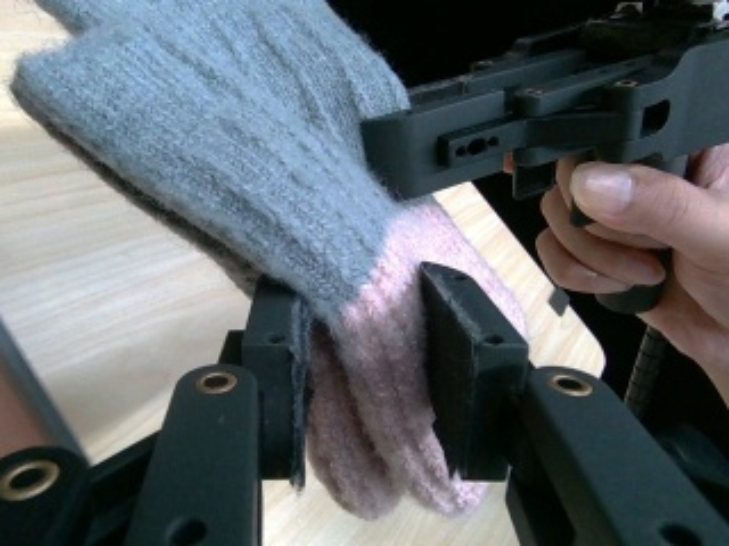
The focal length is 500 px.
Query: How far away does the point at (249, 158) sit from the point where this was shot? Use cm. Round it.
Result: Seen from the camera, the point at (249, 158) lies at a depth of 10 cm.
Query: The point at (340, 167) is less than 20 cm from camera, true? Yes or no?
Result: Yes.
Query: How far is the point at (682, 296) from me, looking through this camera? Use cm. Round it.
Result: The point at (682, 296) sits 22 cm from the camera.
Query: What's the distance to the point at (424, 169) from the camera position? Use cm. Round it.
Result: The range from the camera to the point at (424, 169) is 14 cm.
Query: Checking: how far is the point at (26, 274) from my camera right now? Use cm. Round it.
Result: Relative to the camera, the point at (26, 274) sits at a depth of 23 cm.
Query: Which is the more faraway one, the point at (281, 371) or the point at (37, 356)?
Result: Of the point at (281, 371) and the point at (37, 356), the one with the larger depth is the point at (37, 356).
